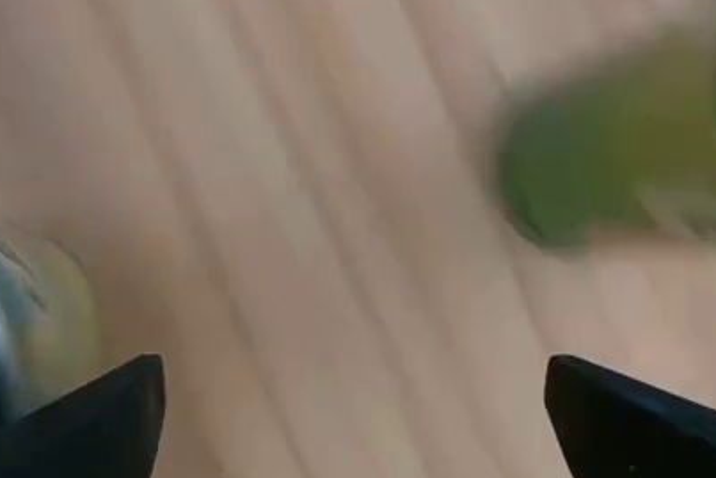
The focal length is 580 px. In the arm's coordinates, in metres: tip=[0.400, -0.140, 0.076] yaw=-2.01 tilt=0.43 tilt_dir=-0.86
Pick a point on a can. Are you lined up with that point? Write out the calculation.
Can: pixel (708, 141)
Going straight down, the gripper lands at: (296, 343)
Gap right in the image ~ 0.077 m
Gap up in the image ~ 0.050 m
Image right, in the arm's axes = (cos(yaw), sin(yaw)) = (cos(-2.01), sin(-2.01)) = (-0.425, -0.905)
Image up, in the arm's axes = (-sin(yaw), cos(yaw)) = (0.905, -0.425)
Move = gap right * image right + gap up * image up = 0.077 * (-0.425, -0.905) + 0.050 * (0.905, -0.425) = (0.013, -0.091) m
Goal = tip + move = (0.400, -0.140) + (0.013, -0.091) = (0.413, -0.231) m
Distance to move = sqrt(0.013**2 + (-0.091)**2) = 0.092 m
Lined up (within 0.02 m)? 0.092 >= 0.02, so no
